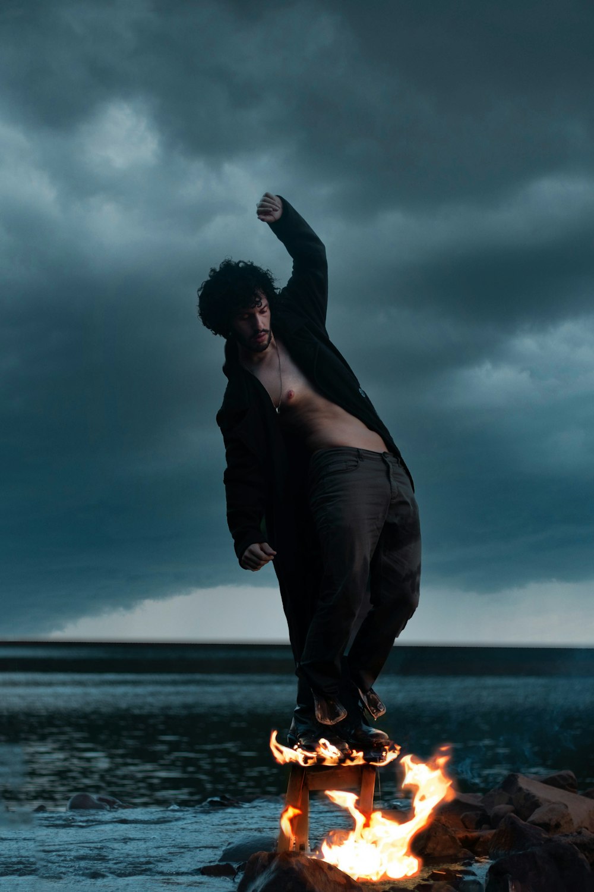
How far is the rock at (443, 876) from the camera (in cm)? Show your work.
Edge pixels: (431, 872), (462, 881)
Real size ≈ 20.9 cm
Apparent size = √((462 - 431)² + (881 - 872)²) = 32 px
Focal length ≈ 940 px
Depth = focal length · real size / apparent size = 940 · 20.9 / 32 = 613.9 cm
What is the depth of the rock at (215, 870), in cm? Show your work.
Edge pixels: (198, 869), (237, 872)
Real size ≈ 25.3 cm
Apparent size = √((237 - 198)² + (872 - 869)²) = 39 px
Depth = focal length · real size / apparent size = 940 · 25.3 / 39 = 609.8 cm
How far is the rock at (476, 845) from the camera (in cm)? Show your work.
Edge pixels: (456, 834), (494, 834)
Real size ≈ 28.8 cm
Apparent size = 494 - 456 = 38 px
Depth = focal length · real size / apparent size = 940 · 28.8 / 38 = 712.4 cm
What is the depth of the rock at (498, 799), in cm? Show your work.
Edge pixels: (482, 806), (510, 795)
Real size ≈ 30.4 cm
Apparent size = √((510 - 482)² + (806 - 795)²) = 30 px
Depth = focal length · real size / apparent size = 940 · 30.4 / 30 = 952.5 cm
